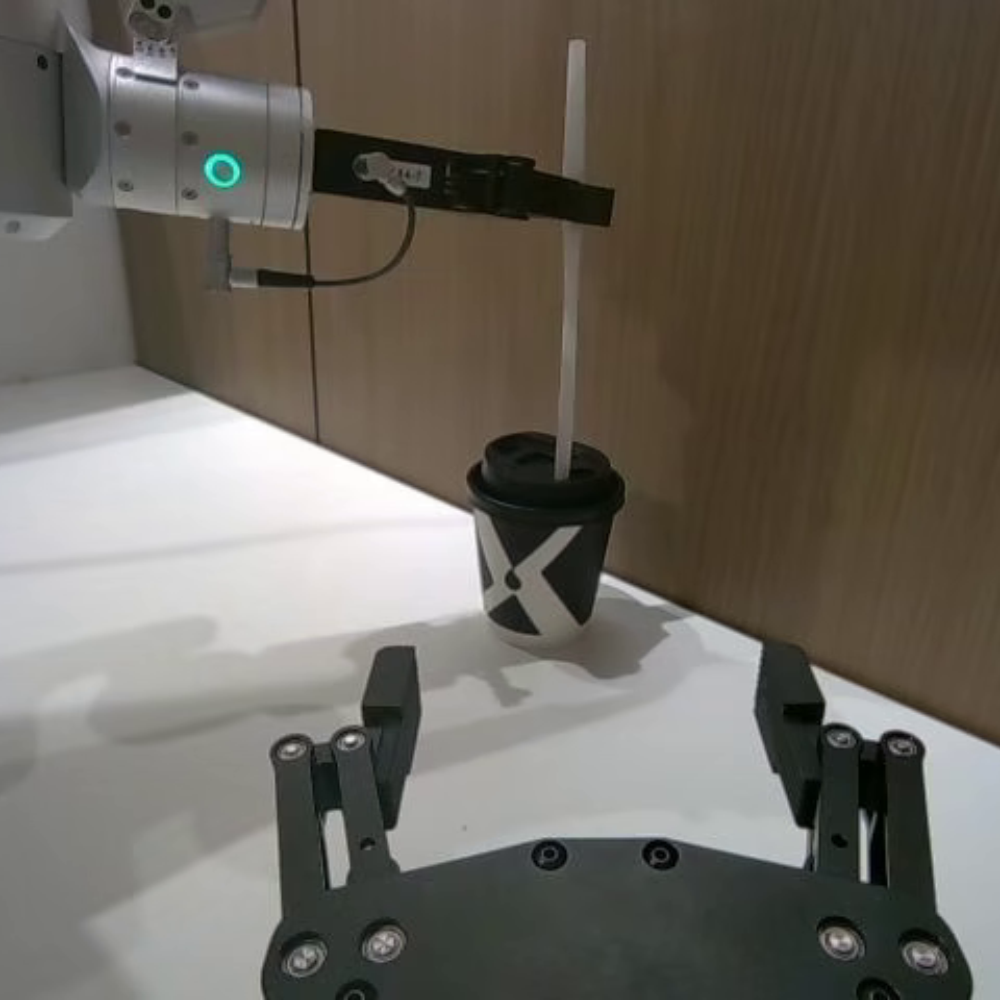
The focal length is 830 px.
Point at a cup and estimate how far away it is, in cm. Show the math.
Pixel: (544, 526)
Endpoints: (476, 523), (602, 560)
Size in pixels = sqrt((602 - 476)^2 + (560 - 523)^2) = 131 px
Physical size ≈ 7.3 cm
Distance = focal length * physical size / size in pixels = 830 * 7.3 / 131 = 46.3 cm
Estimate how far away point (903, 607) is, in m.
0.435
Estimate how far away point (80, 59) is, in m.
0.296
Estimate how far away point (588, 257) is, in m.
0.508
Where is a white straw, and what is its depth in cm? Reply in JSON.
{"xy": [567, 417], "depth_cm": 44.0}
